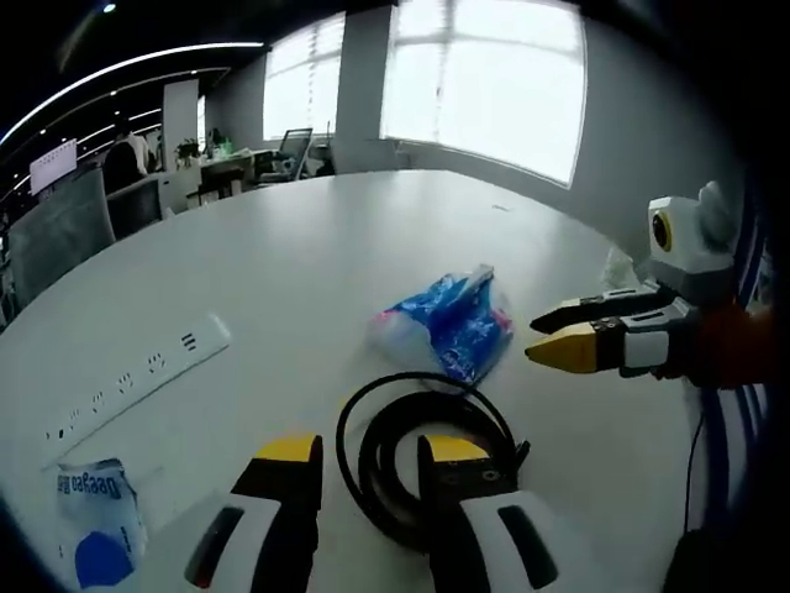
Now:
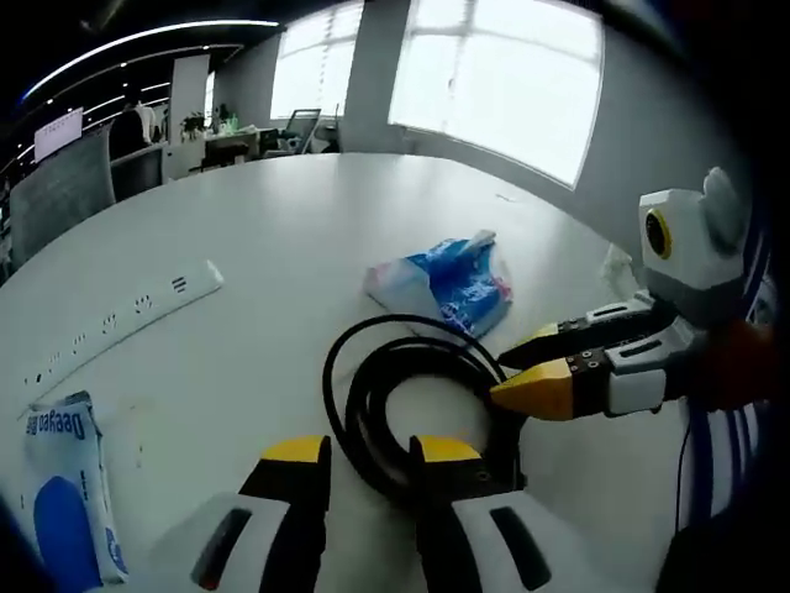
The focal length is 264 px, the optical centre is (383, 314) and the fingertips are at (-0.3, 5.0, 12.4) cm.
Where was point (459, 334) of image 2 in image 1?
[461, 384]
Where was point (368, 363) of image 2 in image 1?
[377, 420]
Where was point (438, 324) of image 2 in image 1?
[440, 377]
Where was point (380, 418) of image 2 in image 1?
[390, 471]
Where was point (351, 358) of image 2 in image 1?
[361, 415]
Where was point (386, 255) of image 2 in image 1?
[387, 294]
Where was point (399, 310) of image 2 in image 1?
[403, 365]
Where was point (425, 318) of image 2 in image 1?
[427, 373]
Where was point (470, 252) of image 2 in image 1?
[469, 293]
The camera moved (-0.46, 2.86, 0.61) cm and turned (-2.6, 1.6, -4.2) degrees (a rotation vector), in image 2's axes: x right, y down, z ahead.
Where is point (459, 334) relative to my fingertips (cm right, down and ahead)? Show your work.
Same point in image 1: (461, 384)
Lens distortion: too large to triangulate
Estimated depth ≈ 18.2 cm
Right of the camera ≈ 5.5 cm
Down from the camera ≈ 1.4 cm
From the fingertips = (right, down, depth) - fingertips = (5.5, 1.4, 18.2) - (-0.3, 5.0, 12.4) = (5.8, -3.6, 5.8) cm
Between the fingers? no
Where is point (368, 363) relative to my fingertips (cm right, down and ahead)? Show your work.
Same point in image 1: (377, 420)
Lens distortion: too large to triangulate
Estimated depth ≈ 16.1 cm
Right of the camera = (x - centre x) · depth / focal length = (368 - 383) · 16.1 / 264 = -0.9 cm
Down from the camera = (y - centre y) · depth / focal length = (363 - 314) · 16.1 / 264 = 3.0 cm
From the fingertips = (right, down, depth) - fingertips = (-0.9, 3.0, 16.1) - (-0.3, 5.0, 12.4) = (-0.6, -2.0, 3.7) cm
Between the fingers? no
